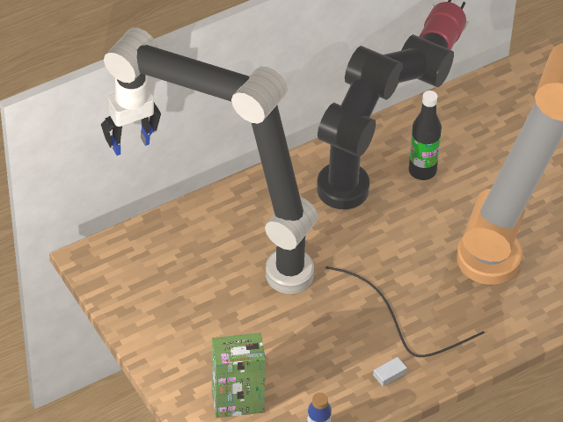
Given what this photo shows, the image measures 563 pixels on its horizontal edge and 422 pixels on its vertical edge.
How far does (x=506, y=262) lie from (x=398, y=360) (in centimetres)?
32.7

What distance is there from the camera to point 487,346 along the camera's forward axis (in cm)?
480.8

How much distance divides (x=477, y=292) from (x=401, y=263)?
16.8 cm

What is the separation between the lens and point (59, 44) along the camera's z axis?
6312 mm

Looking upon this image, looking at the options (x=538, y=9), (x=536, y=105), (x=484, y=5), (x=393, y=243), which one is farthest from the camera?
(x=538, y=9)

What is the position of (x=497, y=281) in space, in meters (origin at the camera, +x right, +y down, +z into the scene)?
(0.439, 0.144, 4.898)

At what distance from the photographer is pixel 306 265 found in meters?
4.885

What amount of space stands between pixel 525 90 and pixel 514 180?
1.998 feet

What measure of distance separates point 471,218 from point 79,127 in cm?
82.2

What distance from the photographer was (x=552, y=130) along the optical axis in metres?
4.542

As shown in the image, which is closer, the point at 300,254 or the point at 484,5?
the point at 300,254

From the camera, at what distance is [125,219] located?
206.35 inches

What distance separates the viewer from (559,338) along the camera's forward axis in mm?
4824

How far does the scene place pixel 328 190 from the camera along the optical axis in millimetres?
5014

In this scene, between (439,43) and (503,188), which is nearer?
(503,188)

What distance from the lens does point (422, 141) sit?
4990 mm

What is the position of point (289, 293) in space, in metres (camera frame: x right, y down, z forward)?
(0.017, 0.166, 4.876)
